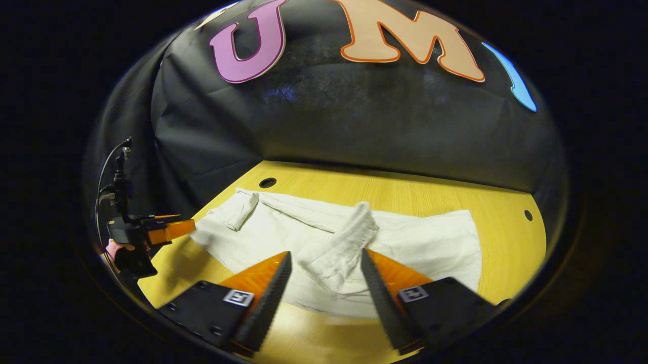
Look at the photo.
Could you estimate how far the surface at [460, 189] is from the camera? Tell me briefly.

Roughly 34.5 cm.

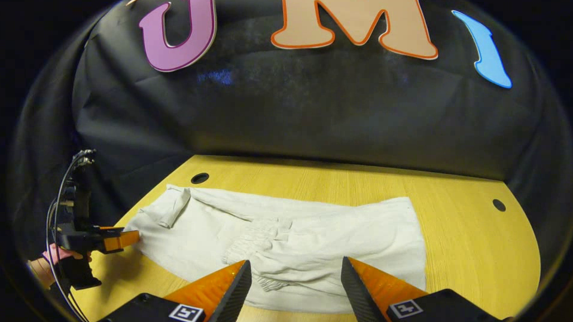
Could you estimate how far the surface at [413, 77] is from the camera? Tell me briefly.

Roughly 31.5 cm.

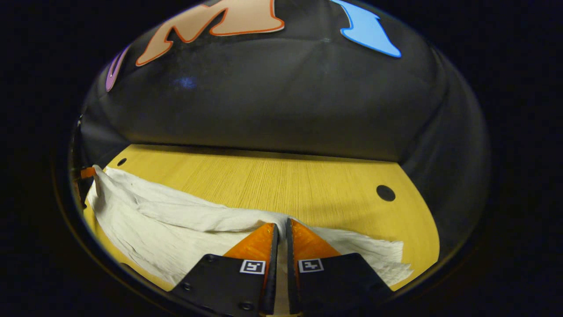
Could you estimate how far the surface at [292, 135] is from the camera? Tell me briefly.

Roughly 30.2 cm.

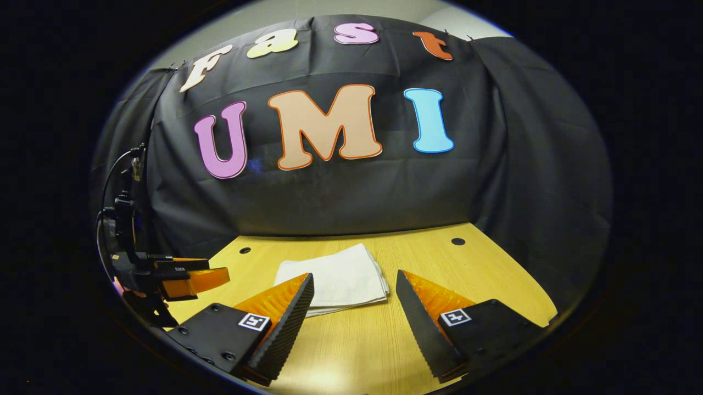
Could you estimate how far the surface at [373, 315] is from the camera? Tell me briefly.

Roughly 32.1 cm.

